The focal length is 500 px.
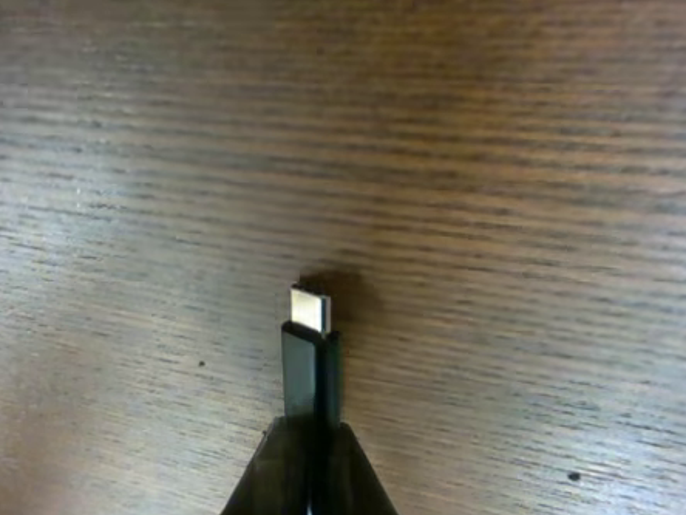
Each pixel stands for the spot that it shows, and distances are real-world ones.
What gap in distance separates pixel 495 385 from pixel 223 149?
5.8cm

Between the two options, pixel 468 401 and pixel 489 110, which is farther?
pixel 468 401

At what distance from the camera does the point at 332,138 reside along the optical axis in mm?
69

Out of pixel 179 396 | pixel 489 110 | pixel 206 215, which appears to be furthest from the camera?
pixel 179 396

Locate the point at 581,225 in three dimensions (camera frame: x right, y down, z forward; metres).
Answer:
(0.031, -0.004, 0.067)

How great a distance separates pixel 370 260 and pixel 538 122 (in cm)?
3.1

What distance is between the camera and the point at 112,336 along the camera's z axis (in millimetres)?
106

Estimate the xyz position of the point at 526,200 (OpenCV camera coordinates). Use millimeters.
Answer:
(24, -7, 67)

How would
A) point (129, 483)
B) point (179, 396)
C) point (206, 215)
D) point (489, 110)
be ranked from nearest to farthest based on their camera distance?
point (489, 110)
point (206, 215)
point (179, 396)
point (129, 483)

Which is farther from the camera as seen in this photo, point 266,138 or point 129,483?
point 129,483

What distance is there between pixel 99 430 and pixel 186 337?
0.172 ft

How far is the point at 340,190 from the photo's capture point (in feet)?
0.240

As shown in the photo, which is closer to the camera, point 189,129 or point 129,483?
point 189,129

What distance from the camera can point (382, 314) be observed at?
0.083m

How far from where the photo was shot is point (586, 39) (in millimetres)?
56

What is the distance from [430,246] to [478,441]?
4.2cm

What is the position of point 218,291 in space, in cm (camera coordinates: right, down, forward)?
(-2.3, 0.6, 9.0)

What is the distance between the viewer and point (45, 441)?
0.141 m

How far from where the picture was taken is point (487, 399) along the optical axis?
87mm

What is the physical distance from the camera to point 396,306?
0.268 feet

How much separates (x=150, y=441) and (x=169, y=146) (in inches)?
3.24

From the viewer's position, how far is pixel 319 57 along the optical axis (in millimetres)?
64
